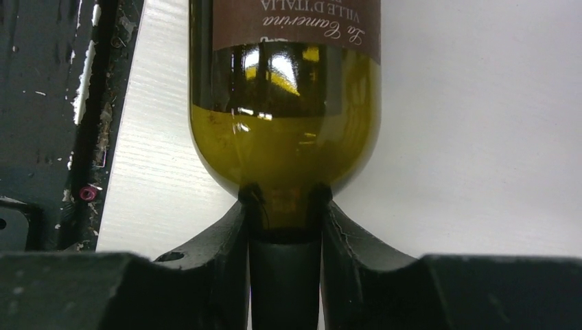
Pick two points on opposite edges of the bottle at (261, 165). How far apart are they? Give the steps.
Physical span ~ 5.9 cm
Endpoints: (204, 165), (364, 165)
Span in pixels = 364 - 204 = 160 px
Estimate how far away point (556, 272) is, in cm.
3.3
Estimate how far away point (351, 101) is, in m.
0.097
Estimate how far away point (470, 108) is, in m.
0.192
